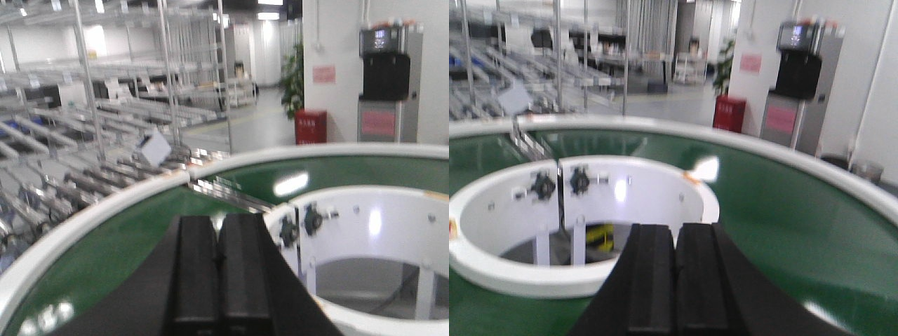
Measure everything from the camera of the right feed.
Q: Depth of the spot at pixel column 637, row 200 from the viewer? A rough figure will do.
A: ~44 inches
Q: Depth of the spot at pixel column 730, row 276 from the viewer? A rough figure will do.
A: ~3 inches
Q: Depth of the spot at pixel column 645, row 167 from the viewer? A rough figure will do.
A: ~43 inches
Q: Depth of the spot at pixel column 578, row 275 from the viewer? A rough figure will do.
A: ~24 inches
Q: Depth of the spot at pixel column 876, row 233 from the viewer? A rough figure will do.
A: ~35 inches
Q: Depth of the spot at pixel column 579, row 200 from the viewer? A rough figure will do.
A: ~43 inches
